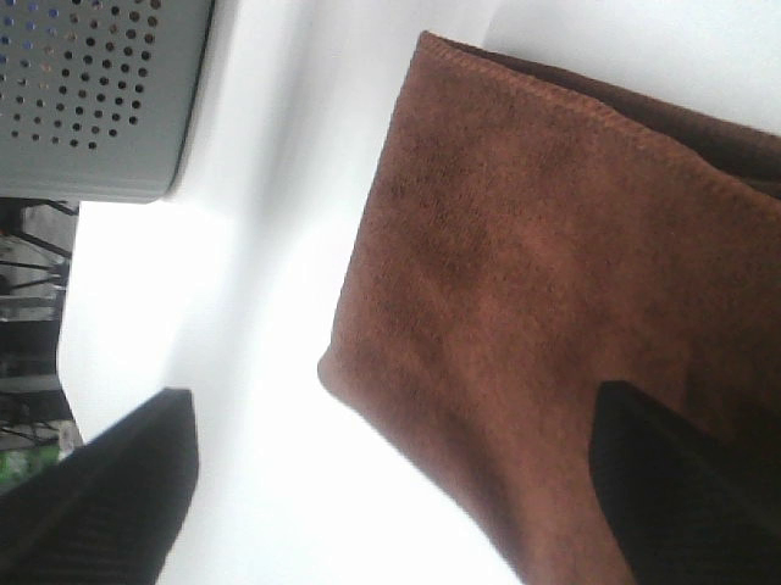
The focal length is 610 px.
How far left or right, up or down, and forward or back must the fingertips move to reach the grey perforated basket seen at column 97, row 99? (Unit: cm) No need to be exact. Format: JSON Positive means right and up and forward. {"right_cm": -15, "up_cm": 4, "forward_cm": 24}
